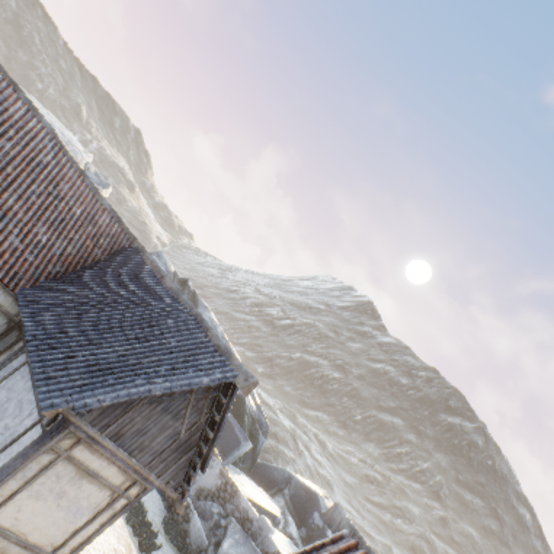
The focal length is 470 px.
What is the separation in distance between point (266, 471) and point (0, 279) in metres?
24.9

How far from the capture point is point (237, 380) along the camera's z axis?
9.90 m

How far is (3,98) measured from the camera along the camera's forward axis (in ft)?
36.5

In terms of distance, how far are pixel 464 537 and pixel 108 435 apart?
8332 centimetres

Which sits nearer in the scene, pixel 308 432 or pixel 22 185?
pixel 22 185

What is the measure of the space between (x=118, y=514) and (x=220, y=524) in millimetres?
10846

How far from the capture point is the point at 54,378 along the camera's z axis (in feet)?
28.3

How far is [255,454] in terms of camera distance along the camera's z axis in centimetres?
3086

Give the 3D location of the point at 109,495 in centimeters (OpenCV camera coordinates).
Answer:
(-358, 457, 1010)

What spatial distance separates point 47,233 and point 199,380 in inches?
240

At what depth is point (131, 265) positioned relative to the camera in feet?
44.9

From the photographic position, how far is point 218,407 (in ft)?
34.6

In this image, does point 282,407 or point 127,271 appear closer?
point 127,271

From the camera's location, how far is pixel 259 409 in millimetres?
31333

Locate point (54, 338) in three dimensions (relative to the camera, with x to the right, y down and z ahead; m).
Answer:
(-4.72, 1.26, 9.72)

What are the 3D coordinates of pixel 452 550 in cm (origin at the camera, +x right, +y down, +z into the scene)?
(2478, 3856, 7158)

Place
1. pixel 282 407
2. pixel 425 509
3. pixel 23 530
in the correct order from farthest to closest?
pixel 425 509
pixel 282 407
pixel 23 530

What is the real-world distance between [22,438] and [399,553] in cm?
5910

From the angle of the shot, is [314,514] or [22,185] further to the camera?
[314,514]

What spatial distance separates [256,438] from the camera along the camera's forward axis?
30.6 metres

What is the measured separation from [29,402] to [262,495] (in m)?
19.8

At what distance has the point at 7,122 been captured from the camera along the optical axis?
11126 millimetres

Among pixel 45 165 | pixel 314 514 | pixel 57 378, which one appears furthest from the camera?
pixel 314 514
